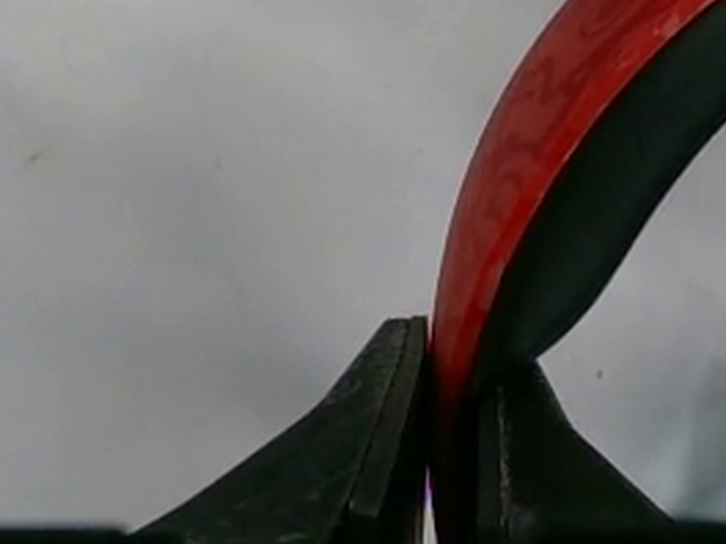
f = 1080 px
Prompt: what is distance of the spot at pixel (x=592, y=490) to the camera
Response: 3.4 in from the camera.

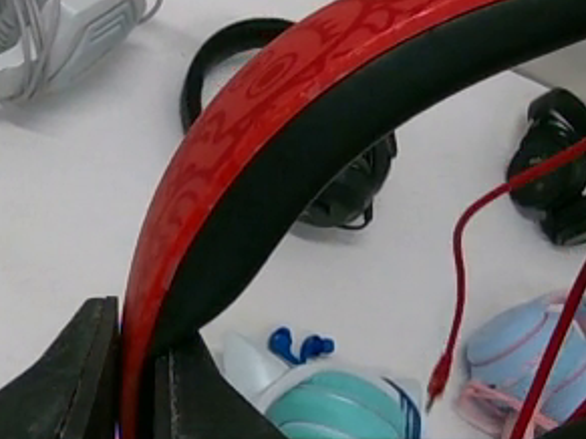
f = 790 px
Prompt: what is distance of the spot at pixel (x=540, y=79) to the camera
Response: 34.8 in from the camera.

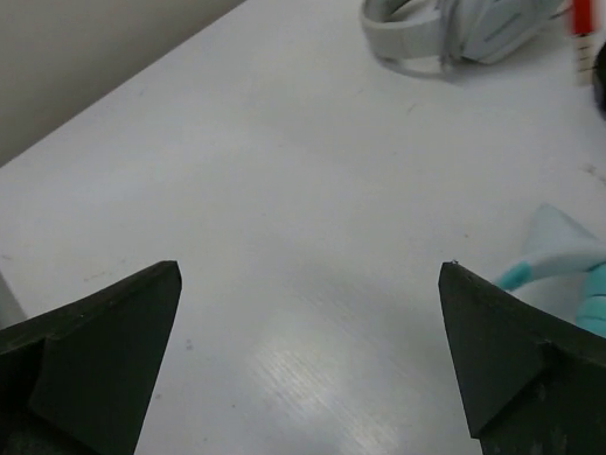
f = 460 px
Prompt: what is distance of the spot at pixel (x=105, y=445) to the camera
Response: 4.2 in from the camera.

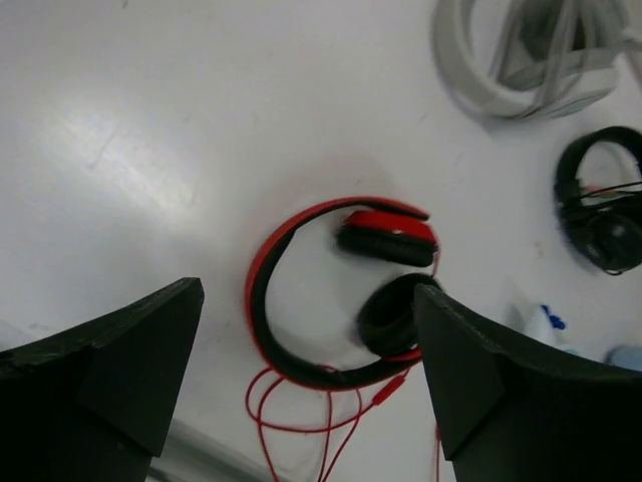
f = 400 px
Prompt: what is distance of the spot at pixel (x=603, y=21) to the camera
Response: 15.3 in from the camera.

